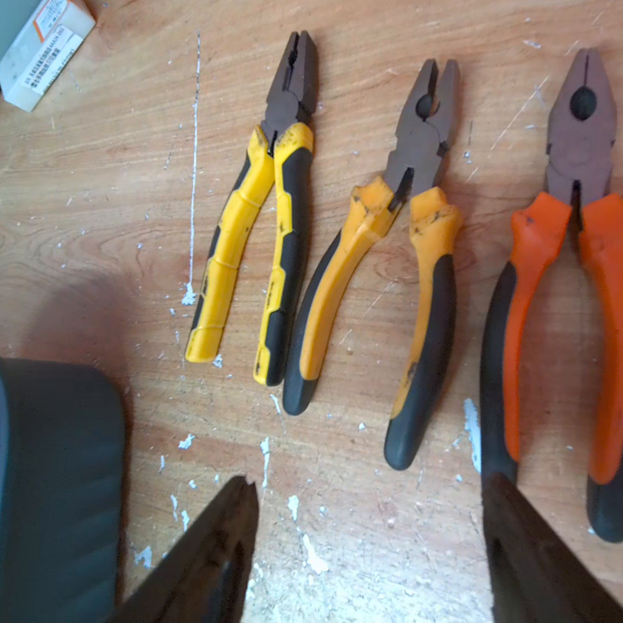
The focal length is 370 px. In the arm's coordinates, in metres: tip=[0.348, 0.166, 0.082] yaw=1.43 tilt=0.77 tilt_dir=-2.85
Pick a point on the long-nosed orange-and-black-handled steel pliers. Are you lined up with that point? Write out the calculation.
Long-nosed orange-and-black-handled steel pliers: pixel (583, 112)
Where the gripper would land if lowered vertically: (429, 448)
Gap right in the image: about 0.067 m
Gap up in the image: about 0.122 m
Image right, in the arm's axes = (cos(yaw), sin(yaw)) = (cos(1.43), sin(1.43)) = (0.140, 0.990)
Image up, in the arm's axes = (-sin(yaw), cos(yaw)) = (-0.990, 0.140)
Move = gap right * image right + gap up * image up = 0.067 * (0.140, 0.990) + 0.122 * (-0.990, 0.140) = (-0.111, 0.083) m
New position = tip + move = (0.348, 0.166) + (-0.111, 0.083) = (0.237, 0.249) m
Distance to move = sqrt((-0.111)^2 + 0.083^2) = 0.139 m
Lined up (within 0.02 m)? 0.139 >= 0.02, so no
